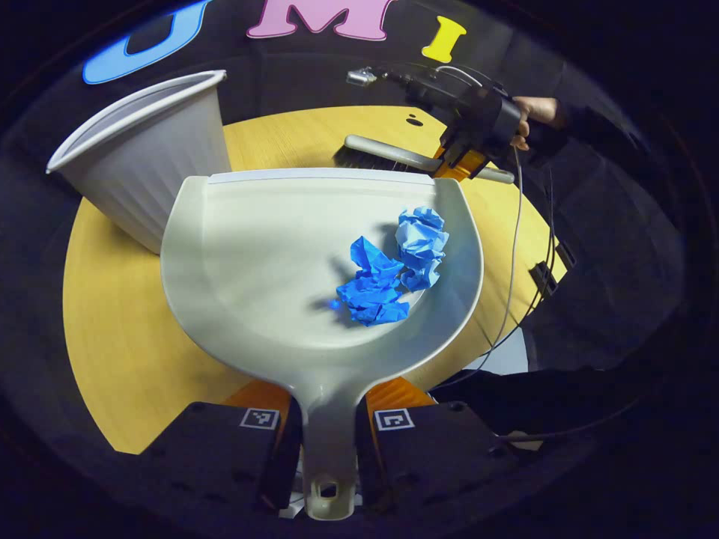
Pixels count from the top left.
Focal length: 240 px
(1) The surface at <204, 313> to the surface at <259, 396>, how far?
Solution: roughly 6.6 cm
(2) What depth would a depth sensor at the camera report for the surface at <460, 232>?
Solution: roughly 15.5 cm
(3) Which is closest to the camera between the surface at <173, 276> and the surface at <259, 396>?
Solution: the surface at <259, 396>
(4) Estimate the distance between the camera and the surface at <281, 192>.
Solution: roughly 15.1 cm
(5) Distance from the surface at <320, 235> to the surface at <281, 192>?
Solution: roughly 4.5 cm
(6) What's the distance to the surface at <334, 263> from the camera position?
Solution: roughly 15.4 cm
